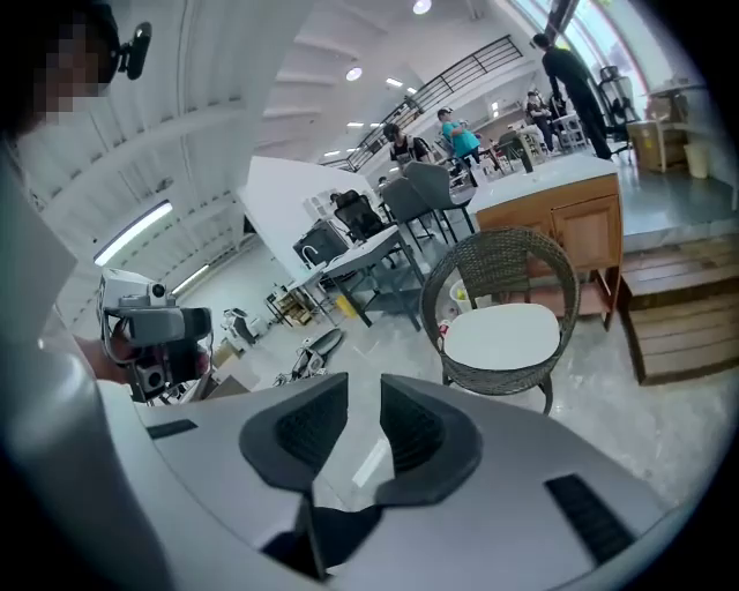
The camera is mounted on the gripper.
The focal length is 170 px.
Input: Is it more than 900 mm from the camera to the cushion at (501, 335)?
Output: No.
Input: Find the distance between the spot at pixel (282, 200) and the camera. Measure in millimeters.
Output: Approx. 3178 mm.
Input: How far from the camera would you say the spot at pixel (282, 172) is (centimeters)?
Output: Approx. 328.8 cm.
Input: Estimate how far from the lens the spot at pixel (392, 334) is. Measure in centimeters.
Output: Approx. 156.9 cm.
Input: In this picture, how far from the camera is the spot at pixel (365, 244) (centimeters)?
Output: Approx. 151.6 cm.
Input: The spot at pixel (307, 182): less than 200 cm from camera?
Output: No.
